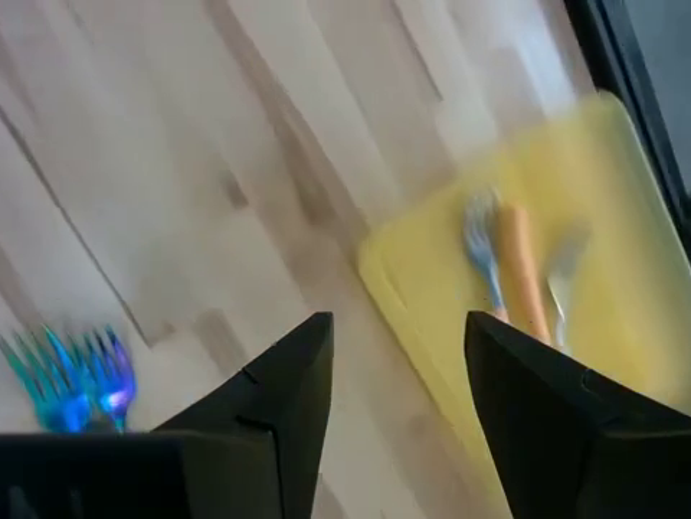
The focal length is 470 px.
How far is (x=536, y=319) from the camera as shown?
324 mm

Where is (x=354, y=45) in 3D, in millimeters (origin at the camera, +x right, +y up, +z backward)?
(6, 135, -295)

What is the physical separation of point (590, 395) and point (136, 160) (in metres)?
0.257

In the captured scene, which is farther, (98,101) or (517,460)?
(98,101)

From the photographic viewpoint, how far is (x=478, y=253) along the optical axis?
32.4 cm

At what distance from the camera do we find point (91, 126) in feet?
0.834

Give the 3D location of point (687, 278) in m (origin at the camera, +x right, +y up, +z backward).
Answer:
(0.231, -0.013, -0.304)

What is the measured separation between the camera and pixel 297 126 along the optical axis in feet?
0.939

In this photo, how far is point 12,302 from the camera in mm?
247

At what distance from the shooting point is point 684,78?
1556 millimetres

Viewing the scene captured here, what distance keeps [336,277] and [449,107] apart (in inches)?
5.47

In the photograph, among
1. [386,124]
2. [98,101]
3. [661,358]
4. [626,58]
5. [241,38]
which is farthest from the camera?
[661,358]

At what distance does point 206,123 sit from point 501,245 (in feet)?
0.681

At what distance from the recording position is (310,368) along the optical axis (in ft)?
0.252

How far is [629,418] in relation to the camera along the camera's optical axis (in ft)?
0.195

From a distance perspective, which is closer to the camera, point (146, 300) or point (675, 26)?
point (146, 300)
